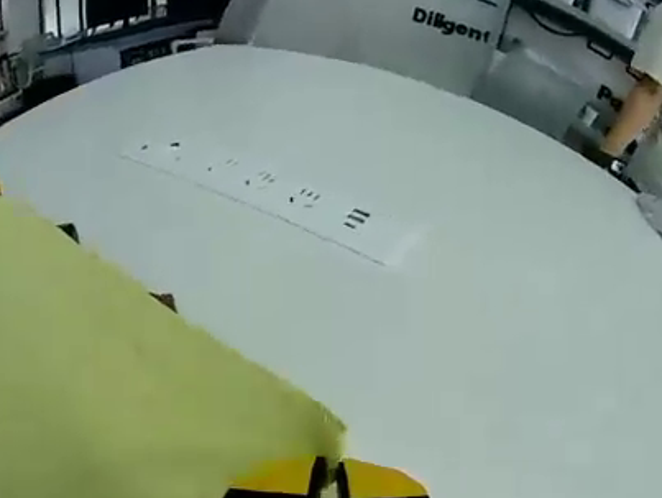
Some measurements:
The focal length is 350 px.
**How much farther into the scene does point (442, 71) lie than point (403, 429), in meters?**
1.926

**Find the depth of the cloth at (58, 447). Give it in meters.**
0.089

**Length of the straight line joining the strip at (268, 193) and point (572, 240), in meters?**
0.303

**Which object has the greater depth, point (434, 81) or the strip at (268, 193)?**
point (434, 81)

